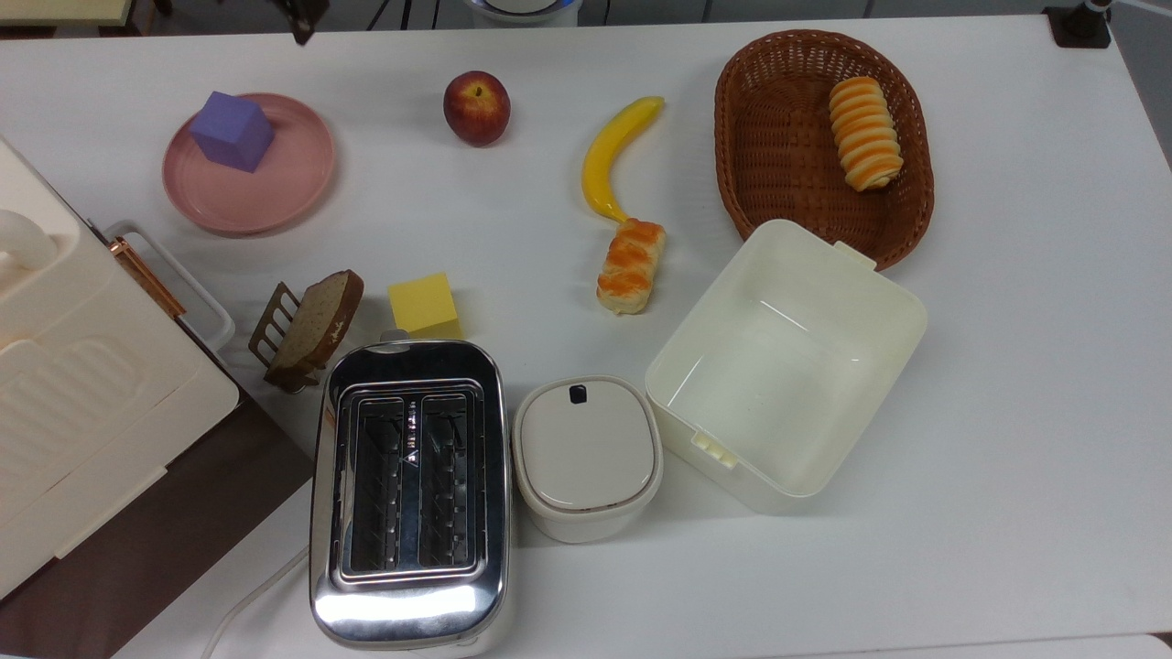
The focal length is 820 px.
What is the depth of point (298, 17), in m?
0.724
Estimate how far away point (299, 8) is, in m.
0.701
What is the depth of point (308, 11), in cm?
70.3
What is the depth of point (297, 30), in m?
0.744
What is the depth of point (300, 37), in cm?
75.4
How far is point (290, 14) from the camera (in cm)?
71.7
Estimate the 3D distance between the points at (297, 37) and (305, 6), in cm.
6.0
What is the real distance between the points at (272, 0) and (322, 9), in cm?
4.2
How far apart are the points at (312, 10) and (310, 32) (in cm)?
4.6
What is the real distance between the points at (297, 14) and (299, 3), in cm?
3.0
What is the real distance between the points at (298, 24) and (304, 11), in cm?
4.0
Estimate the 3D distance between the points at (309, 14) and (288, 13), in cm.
2.6
